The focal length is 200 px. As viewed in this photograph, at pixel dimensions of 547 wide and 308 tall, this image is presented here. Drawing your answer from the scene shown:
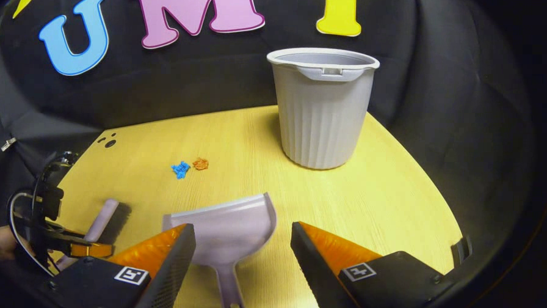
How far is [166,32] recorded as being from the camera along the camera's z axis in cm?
35.0

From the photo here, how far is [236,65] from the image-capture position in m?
0.48

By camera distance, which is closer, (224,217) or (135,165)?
(224,217)

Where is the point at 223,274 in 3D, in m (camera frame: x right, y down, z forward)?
(-0.062, 0.199, 0.227)

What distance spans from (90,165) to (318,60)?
744 mm

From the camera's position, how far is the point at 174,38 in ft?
1.22

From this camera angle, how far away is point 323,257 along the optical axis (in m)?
0.10

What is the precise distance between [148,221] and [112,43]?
0.54 meters

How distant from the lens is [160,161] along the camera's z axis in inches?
17.31

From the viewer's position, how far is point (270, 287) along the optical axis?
215mm

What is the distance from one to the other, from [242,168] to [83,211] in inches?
16.75

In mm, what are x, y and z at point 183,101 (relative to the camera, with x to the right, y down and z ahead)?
(-277, -184, 541)

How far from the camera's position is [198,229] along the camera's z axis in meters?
0.29

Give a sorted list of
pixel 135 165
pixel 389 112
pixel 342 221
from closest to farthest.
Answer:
pixel 342 221
pixel 135 165
pixel 389 112

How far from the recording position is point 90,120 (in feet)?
1.58

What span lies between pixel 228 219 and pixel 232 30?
48.4 cm

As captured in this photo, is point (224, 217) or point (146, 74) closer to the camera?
point (224, 217)

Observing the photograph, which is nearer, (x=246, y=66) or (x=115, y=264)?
(x=115, y=264)

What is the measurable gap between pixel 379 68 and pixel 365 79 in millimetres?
377

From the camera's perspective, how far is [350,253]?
0.326 ft

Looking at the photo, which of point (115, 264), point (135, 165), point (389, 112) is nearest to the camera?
point (115, 264)

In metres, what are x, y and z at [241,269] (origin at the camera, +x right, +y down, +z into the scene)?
(-0.038, 0.194, 0.240)

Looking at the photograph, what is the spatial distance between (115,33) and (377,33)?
2.511 feet
